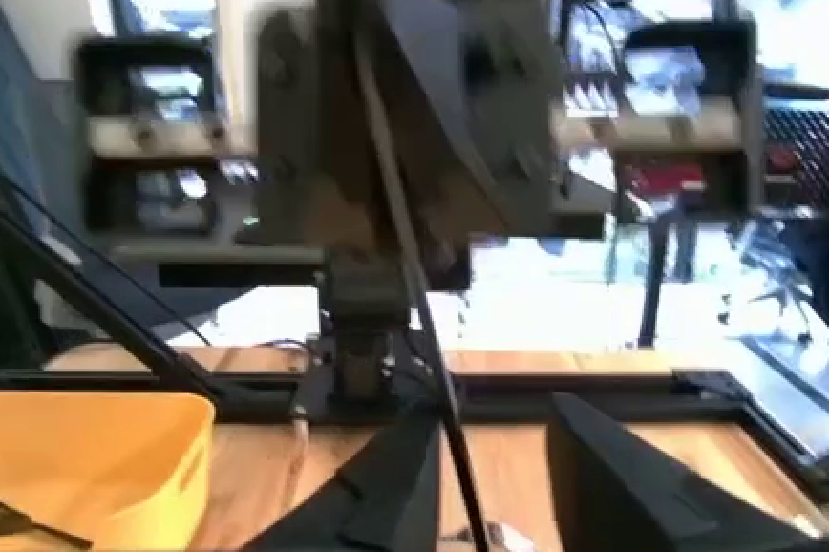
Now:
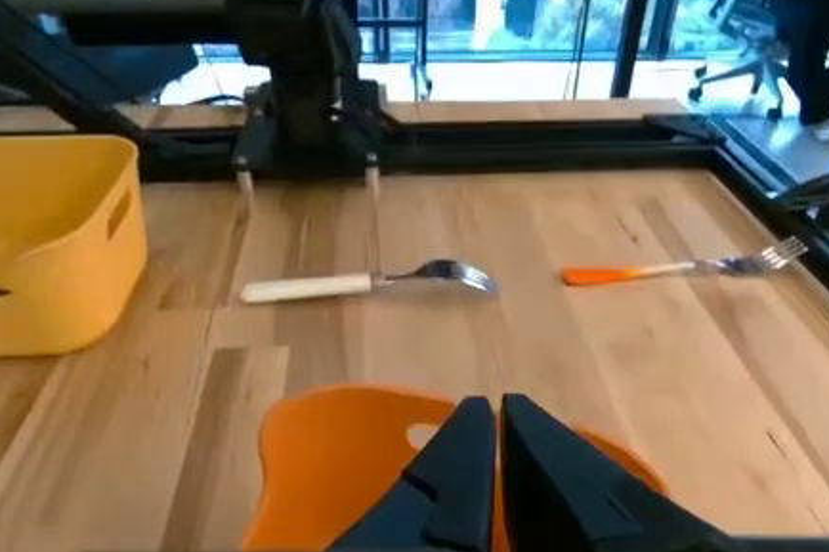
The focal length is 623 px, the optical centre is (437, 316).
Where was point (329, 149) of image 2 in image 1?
[381, 400]
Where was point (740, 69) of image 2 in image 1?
[764, 296]
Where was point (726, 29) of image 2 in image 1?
[747, 260]
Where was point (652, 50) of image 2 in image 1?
[678, 275]
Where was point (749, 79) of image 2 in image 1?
[774, 304]
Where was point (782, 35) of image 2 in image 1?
[800, 267]
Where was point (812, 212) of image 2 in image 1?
out of view
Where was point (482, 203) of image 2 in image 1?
[521, 457]
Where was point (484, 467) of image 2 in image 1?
on the gripper
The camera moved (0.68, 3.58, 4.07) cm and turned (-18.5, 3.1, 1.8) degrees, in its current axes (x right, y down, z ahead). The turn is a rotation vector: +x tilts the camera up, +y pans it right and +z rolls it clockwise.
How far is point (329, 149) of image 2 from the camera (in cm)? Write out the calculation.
Match in image 1: (381, 400)
Lens distortion: small
Without the rotation = (381, 400) rotated by (18.5, -3.1, -1.8) degrees = (345, 199)
Disparity in y = 199 - 149 = 50 px
Pixels from centre = 199 - 316 = -117 px
Depth = (focal length × move down - pixels from centre × move ahead) / disparity = (623 × 3.58 - (-117) × 4.07) / 50 = (2230.34 - (-476.19)) / 50 = 2706.53 / 50 = 54.1 cm
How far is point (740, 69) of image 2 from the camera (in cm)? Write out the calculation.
Match in image 1: (764, 296)
Lens distortion: small
Without the rotation = (764, 296) rotated by (18.5, -3.1, -1.8) degrees = (738, 78)
Disparity in y = 78 - 69 = 9 px, too small to triangulate
Depth ≈ 320.3 cm
